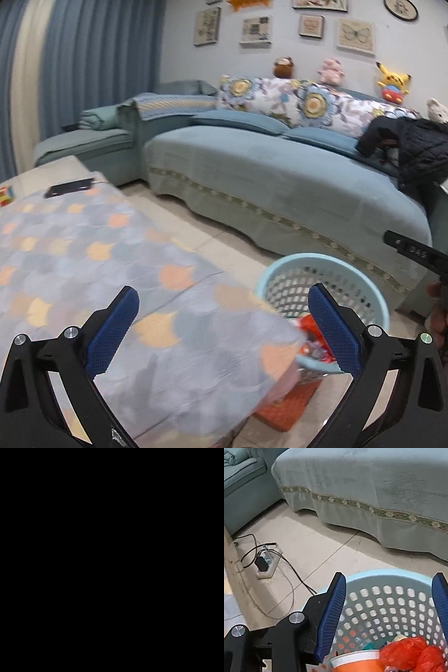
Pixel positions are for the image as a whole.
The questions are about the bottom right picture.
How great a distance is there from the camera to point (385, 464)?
0.534 meters

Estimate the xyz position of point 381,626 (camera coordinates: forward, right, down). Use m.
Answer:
(0.408, 0.088, 0.141)

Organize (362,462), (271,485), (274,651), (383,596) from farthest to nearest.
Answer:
(271,485) > (362,462) > (383,596) > (274,651)

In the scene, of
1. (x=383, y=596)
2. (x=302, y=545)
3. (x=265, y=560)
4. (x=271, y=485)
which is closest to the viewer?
(x=383, y=596)

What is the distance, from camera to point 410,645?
1.042 ft

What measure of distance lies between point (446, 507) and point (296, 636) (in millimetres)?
530

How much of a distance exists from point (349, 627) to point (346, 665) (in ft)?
0.264

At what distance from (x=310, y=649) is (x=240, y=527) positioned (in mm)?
1534

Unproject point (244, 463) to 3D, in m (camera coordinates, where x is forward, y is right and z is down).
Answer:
(1.272, -0.704, -0.641)

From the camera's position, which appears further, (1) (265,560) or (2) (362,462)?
(1) (265,560)

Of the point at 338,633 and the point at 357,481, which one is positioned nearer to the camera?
the point at 338,633

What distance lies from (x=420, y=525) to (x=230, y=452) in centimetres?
154.1

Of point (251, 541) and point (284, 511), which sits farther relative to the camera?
point (284, 511)

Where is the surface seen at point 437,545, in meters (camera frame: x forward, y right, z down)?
(0.609, 0.325, -0.043)

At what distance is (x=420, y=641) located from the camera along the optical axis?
0.325 meters

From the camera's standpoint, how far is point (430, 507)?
520mm

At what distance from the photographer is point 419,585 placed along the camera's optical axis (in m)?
0.291

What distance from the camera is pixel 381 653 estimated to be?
0.328 metres

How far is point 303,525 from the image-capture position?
3.936 feet

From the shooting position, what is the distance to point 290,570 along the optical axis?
0.942m

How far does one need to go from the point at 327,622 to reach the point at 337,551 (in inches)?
33.18

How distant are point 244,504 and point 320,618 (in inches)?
57.90

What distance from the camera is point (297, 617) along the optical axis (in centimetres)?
8.5
